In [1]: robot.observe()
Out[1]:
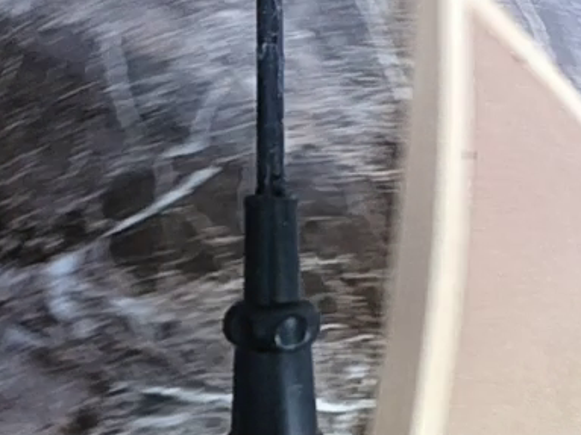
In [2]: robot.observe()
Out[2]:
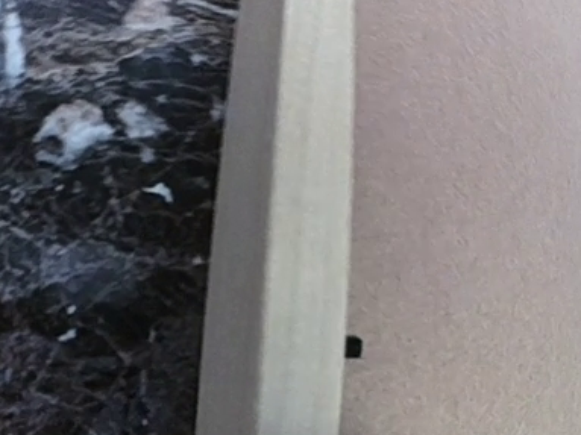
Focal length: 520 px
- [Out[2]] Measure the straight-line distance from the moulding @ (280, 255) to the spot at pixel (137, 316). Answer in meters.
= 0.033
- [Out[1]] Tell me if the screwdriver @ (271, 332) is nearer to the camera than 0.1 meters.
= Yes
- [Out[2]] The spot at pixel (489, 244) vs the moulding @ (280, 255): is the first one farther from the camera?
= Yes
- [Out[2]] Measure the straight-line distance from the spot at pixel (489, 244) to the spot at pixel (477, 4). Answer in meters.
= 0.089
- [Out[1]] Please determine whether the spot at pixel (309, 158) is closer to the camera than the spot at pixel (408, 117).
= Yes
